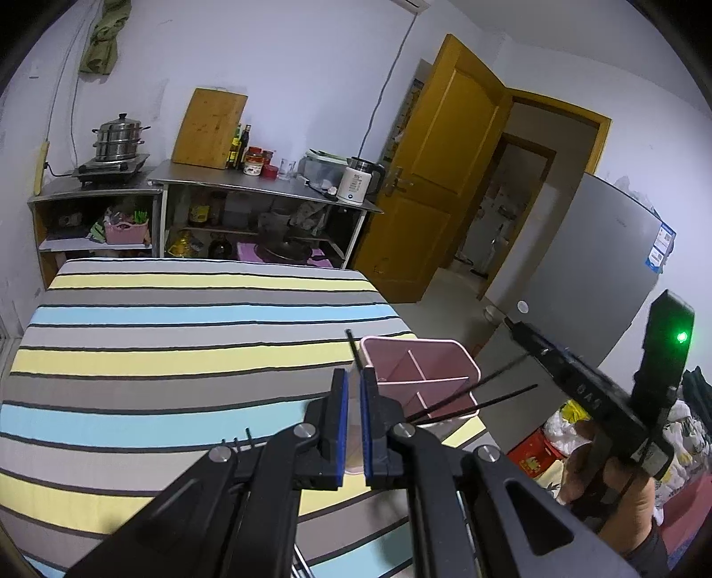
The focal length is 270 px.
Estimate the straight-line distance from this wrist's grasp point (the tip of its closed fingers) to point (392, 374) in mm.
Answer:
207

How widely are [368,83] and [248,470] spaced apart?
188.5 centimetres

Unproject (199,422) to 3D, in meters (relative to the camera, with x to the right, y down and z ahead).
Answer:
(-0.179, 0.138, 0.264)

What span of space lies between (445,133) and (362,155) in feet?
1.860

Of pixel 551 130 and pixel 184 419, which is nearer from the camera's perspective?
pixel 184 419

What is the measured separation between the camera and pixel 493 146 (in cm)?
157.1

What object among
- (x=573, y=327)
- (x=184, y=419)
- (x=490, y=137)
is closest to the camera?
(x=184, y=419)

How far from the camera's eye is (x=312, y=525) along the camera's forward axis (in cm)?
21.3

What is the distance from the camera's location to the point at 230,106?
3.416 ft

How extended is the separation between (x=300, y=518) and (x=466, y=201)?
2.087 meters

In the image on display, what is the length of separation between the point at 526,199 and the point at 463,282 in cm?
148.0

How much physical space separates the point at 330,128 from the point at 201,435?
168.2 centimetres

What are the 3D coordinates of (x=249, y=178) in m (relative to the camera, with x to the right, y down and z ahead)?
(-0.503, -0.619, 1.175)

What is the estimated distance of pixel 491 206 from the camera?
3295 mm

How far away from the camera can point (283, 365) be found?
38.8 cm

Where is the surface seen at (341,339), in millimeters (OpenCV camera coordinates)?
(-18, 61, 485)

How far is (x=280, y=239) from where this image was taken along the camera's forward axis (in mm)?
1432

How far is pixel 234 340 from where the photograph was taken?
38.9 cm

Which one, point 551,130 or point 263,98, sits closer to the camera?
point 263,98

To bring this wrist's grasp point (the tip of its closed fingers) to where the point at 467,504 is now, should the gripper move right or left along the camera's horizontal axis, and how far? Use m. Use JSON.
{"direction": "right", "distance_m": 0.033}

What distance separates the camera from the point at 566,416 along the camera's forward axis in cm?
91.4

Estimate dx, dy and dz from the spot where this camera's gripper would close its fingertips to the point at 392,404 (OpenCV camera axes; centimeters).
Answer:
(1.5, 0.2, -3.4)

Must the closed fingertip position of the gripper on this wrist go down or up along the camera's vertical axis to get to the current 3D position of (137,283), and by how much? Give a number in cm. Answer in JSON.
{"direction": "up", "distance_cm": 7.5}

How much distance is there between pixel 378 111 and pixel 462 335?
180.9 centimetres

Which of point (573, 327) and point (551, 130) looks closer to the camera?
point (573, 327)

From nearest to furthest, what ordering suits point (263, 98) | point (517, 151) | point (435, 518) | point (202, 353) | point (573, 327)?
1. point (435, 518)
2. point (202, 353)
3. point (573, 327)
4. point (263, 98)
5. point (517, 151)

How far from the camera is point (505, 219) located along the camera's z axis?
351.7 centimetres
